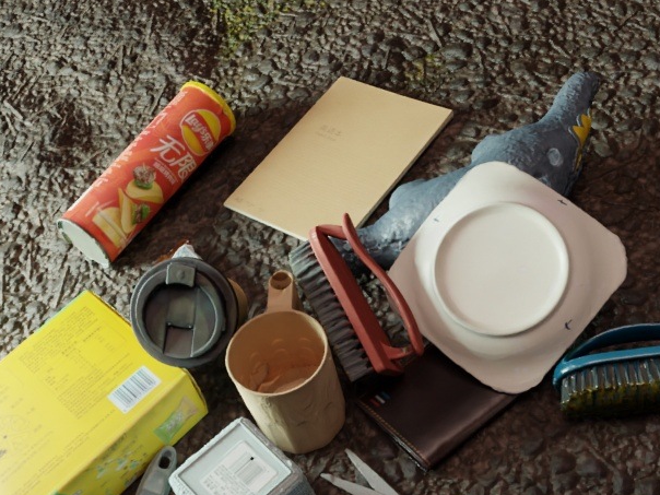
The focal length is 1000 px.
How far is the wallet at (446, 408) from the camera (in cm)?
85.6
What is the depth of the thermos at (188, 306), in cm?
88.0
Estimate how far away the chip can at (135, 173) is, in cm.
104.9
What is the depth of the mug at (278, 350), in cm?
85.4
